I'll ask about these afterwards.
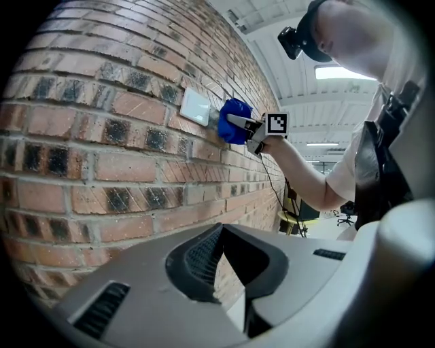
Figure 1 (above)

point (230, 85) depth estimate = 380 mm
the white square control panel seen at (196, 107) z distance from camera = 251 mm
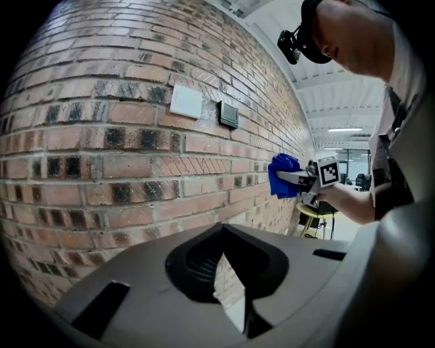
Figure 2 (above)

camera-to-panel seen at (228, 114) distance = 336 mm
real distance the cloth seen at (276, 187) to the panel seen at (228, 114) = 296 mm
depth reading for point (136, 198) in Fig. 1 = 166 mm
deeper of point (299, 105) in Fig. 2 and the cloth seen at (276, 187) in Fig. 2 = point (299, 105) in Fig. 2
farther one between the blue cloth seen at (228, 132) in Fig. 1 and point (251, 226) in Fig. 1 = point (251, 226) in Fig. 1
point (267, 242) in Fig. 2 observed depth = 66 mm
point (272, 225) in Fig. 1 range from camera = 1303 mm
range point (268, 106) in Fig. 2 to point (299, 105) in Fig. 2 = 1709 mm
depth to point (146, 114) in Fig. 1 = 169 mm
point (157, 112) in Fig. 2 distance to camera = 210 mm
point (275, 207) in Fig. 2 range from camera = 727 mm
